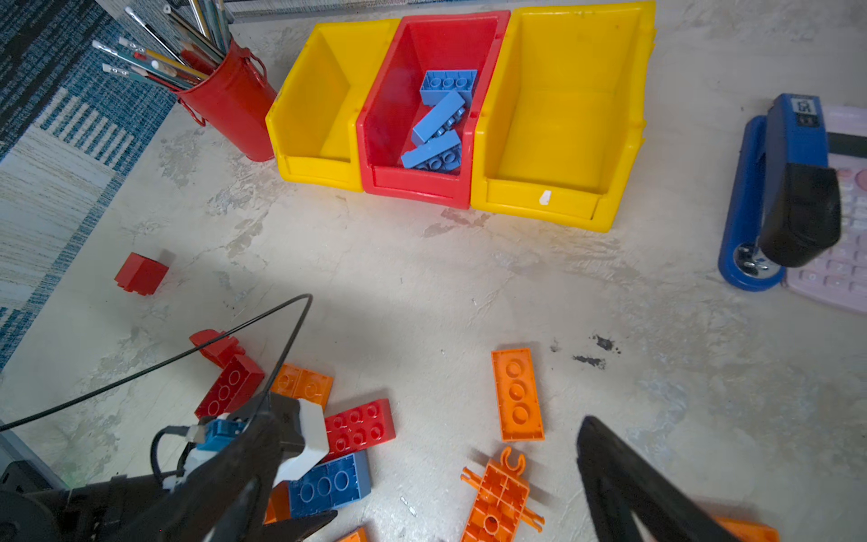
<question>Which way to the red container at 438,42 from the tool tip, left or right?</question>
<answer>Right.</answer>
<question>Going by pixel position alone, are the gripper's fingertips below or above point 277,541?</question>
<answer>Above.</answer>
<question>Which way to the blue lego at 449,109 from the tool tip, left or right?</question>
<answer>Right.</answer>
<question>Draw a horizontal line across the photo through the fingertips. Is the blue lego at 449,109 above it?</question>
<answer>Yes.</answer>
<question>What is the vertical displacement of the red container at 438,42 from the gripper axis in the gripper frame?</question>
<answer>5.7 inches up.</answer>
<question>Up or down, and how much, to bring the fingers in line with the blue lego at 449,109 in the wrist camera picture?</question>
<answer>3.2 inches up.</answer>
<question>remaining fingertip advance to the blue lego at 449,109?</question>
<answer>12.0 inches.</answer>
